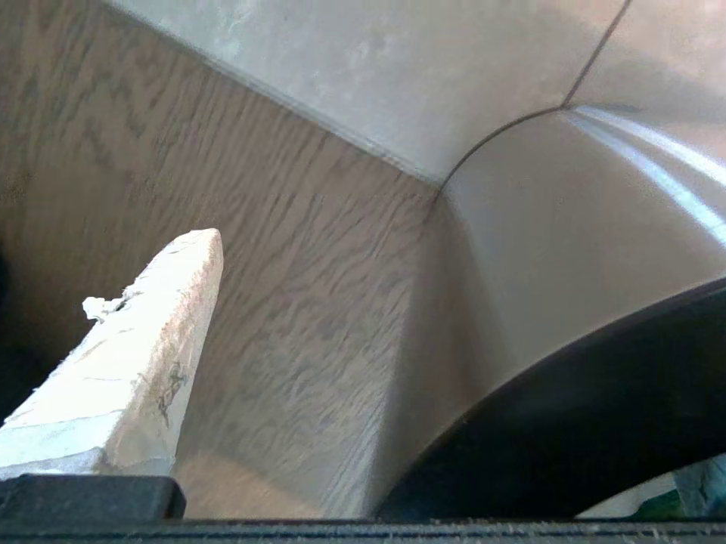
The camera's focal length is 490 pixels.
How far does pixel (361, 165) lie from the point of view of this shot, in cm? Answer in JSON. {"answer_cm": 40.2}
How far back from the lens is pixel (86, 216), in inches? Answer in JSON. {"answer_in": 18.4}
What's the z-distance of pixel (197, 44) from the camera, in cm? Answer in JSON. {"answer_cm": 39.6}
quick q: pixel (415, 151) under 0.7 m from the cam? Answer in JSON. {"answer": true}
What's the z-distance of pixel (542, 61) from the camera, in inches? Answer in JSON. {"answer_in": 14.0}
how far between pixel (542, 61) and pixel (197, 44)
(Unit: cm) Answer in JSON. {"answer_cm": 27.3}
